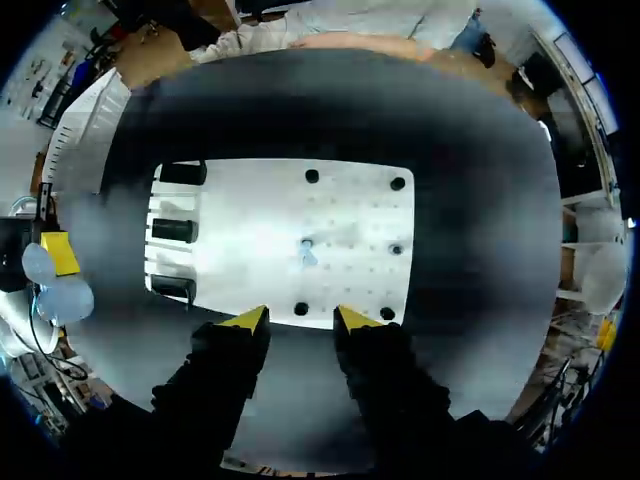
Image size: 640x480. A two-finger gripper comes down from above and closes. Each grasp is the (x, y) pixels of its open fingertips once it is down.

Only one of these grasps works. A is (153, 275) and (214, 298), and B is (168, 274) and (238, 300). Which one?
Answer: A

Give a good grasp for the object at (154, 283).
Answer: [[180, 266], [180, 305]]

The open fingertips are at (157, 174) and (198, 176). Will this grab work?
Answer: No

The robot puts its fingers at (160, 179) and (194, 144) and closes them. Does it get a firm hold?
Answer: No

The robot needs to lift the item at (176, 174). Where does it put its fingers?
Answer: [[185, 196], [193, 157]]

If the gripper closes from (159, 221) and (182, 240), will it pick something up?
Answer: No

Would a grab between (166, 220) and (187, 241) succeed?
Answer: No

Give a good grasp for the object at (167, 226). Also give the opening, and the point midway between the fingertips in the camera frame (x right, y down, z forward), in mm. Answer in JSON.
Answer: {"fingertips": [[180, 251], [184, 210]], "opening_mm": 43, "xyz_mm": [-132, -3, 194]}

